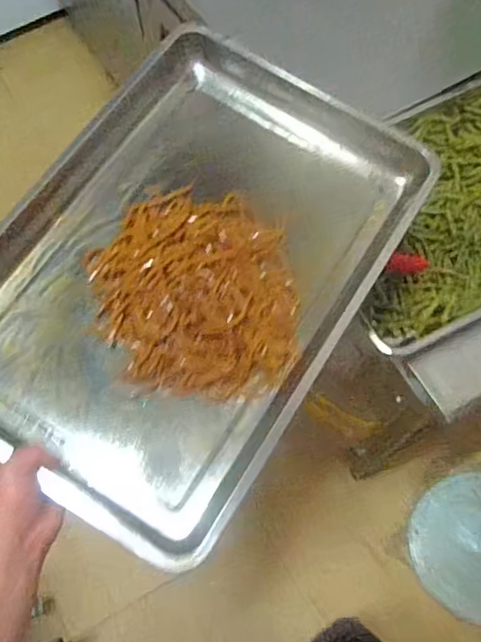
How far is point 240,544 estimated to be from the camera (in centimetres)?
134.6

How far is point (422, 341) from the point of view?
31.49 inches

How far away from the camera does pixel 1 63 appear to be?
6.228 feet

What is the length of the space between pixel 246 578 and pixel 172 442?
37.73 inches

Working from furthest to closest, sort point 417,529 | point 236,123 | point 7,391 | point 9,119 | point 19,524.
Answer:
point 9,119
point 417,529
point 236,123
point 7,391
point 19,524

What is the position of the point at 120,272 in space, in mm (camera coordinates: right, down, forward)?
(-139, -52, 599)

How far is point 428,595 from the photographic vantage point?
4.160ft

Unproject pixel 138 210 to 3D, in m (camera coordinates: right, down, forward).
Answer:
(-0.124, -0.127, 0.639)

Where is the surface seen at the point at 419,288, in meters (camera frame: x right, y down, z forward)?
(0.277, -0.044, 0.839)

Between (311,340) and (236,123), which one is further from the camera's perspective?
(236,123)

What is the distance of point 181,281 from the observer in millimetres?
584

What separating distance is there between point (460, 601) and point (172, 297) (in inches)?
46.12

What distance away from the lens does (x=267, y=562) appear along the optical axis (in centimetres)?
134.5

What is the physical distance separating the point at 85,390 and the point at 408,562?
1103 mm

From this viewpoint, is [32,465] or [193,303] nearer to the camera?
[32,465]

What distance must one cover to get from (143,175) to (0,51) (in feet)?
5.152

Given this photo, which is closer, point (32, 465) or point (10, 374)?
point (32, 465)

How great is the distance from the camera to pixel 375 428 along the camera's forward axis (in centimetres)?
114.6

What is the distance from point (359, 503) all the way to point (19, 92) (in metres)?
1.827

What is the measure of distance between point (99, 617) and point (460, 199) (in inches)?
46.72

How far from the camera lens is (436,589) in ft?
4.142

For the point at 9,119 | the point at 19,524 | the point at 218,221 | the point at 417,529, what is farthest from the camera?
the point at 9,119

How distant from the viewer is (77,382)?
0.564 m
